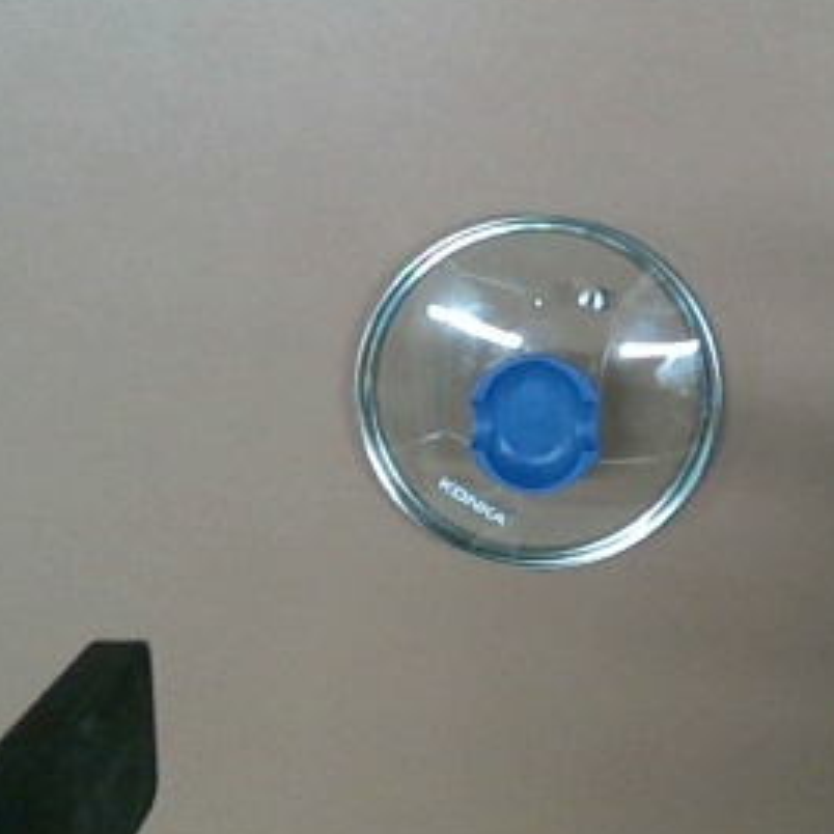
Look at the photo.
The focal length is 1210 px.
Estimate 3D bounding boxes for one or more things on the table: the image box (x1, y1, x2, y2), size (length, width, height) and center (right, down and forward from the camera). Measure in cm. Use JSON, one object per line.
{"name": "glass pot lid", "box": [358, 215, 722, 569], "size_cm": [17.1, 16.4, 6.4], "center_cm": [5.5, -0.2, 54.8]}

